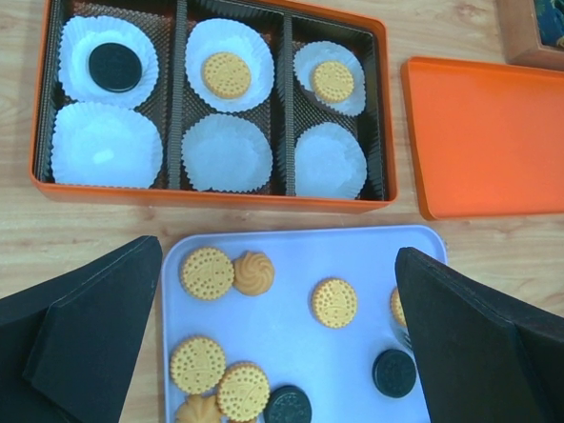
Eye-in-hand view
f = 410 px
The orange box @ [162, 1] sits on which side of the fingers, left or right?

Left

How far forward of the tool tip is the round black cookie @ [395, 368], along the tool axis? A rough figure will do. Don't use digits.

Six centimetres

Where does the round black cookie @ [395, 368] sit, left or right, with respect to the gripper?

Right

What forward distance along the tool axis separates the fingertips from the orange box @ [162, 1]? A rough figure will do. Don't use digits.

Thirty centimetres

